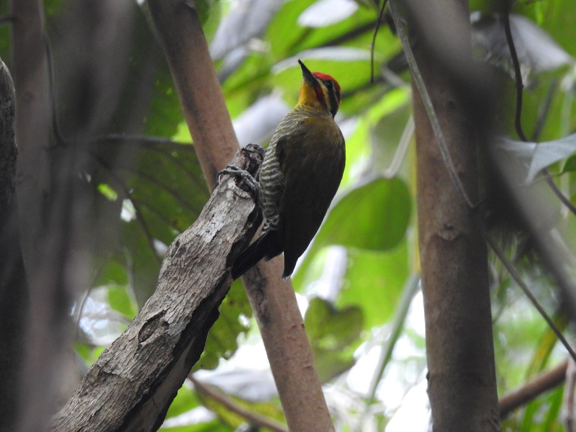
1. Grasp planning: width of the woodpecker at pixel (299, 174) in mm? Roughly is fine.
57 millimeters.
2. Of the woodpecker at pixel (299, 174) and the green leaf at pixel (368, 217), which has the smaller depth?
The woodpecker.
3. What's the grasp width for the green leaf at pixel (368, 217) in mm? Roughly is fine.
60 millimeters.
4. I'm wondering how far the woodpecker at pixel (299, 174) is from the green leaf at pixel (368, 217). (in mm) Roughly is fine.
162 millimeters.
